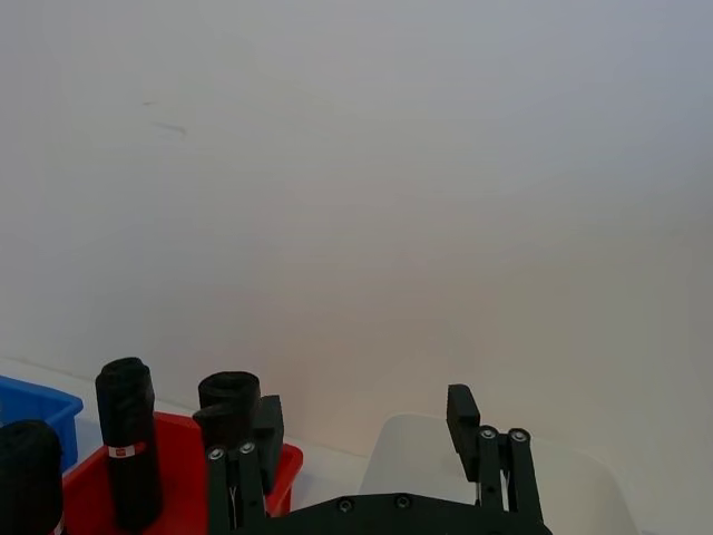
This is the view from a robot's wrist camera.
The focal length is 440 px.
Q: what depth is the spot at pixel (162,177) at
Use centimeters.
A: 47.5cm
Q: Estimate the real-world distance between the spot at pixel (578,265) and the spot at pixel (206,168). Use centimeters.
A: 37.1cm
Q: How far is the spot at pixel (162,177) located from the spot at pixel (517,167) in centimeters?
A: 36.3cm
Q: Find the distance between the spot at pixel (114,38) and the camera. Use centimeters.
A: 43.8cm
Q: nearer the camera? the spot at pixel (206,168) or the spot at pixel (211,485)
A: the spot at pixel (211,485)
Q: Compared to the spot at pixel (244,465), how much farther from the lens is the spot at pixel (578,265) in centimeters?
A: 24.7cm
